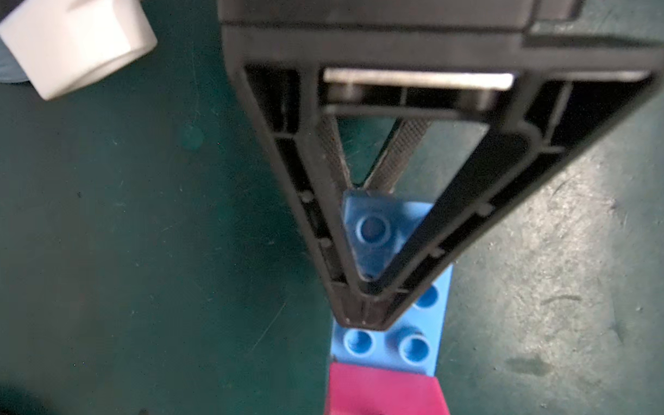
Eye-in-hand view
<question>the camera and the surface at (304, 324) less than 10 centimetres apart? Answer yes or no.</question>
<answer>No</answer>
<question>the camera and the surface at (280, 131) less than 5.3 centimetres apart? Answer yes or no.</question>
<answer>No</answer>
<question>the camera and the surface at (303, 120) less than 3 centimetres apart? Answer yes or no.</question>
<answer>No</answer>
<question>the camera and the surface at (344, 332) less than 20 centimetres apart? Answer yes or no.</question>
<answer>Yes</answer>
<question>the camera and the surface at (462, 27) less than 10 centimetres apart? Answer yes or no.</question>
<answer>Yes</answer>
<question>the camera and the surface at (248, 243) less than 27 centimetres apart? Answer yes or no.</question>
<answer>Yes</answer>
